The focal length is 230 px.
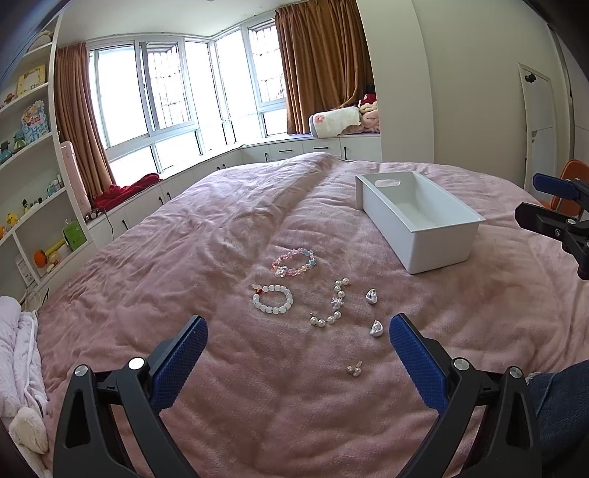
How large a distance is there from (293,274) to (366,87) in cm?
219.7

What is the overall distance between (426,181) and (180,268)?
0.62 meters

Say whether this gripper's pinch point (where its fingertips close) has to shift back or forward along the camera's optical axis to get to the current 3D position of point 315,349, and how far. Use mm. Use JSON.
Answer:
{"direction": "forward", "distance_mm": 161}

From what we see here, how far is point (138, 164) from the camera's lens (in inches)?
67.83

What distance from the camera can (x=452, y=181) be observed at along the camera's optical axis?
2.209 feet

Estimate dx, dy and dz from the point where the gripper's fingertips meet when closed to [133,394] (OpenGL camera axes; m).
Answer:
(-0.049, -0.008, 0.086)

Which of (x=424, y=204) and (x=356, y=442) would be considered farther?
(x=424, y=204)

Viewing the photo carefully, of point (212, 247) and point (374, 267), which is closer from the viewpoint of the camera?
point (374, 267)

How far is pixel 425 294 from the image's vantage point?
1.099 feet

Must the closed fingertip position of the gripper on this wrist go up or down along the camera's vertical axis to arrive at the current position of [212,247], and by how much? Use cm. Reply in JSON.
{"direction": "up", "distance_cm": 4.9}

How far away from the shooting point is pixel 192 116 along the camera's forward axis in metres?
2.17

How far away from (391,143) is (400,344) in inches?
62.54

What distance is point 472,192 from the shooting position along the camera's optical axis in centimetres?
59.0

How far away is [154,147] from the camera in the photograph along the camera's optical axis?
1821mm

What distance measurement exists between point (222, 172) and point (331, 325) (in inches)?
47.26

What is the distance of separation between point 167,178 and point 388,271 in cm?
170.5

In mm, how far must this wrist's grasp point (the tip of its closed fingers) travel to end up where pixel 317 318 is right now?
216

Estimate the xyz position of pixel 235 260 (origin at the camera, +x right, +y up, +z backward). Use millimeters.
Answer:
(-125, -15, -452)

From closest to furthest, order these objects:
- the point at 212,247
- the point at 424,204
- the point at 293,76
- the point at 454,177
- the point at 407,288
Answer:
the point at 407,288 < the point at 212,247 < the point at 424,204 < the point at 454,177 < the point at 293,76

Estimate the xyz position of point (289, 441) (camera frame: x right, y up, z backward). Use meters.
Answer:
(-0.008, -0.212, -0.190)

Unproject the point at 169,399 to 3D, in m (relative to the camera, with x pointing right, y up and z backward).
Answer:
(-0.048, -0.055, -0.062)

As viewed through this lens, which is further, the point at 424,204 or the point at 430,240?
the point at 424,204

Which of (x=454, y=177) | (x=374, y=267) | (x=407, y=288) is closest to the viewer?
(x=407, y=288)

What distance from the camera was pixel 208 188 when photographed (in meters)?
1.05

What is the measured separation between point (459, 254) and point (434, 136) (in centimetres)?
129.7

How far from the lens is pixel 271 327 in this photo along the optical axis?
1.045 ft

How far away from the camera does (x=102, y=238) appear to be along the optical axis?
3.404 feet
